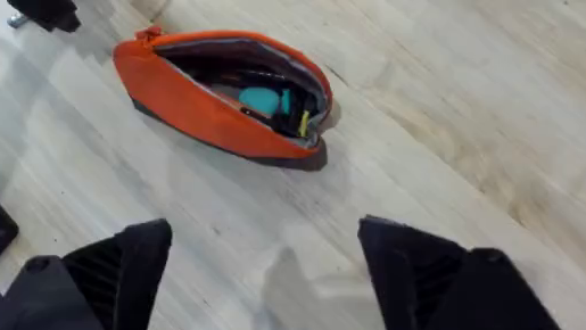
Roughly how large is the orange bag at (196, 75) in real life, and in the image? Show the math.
Physical size ≈ 21.3 cm
Edges: (118, 47), (322, 121)
Size in pixels = √((322 − 118)² + (121 − 47)²) = 217 px
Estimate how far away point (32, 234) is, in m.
0.496
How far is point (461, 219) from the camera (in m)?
0.404
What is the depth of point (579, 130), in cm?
39.1
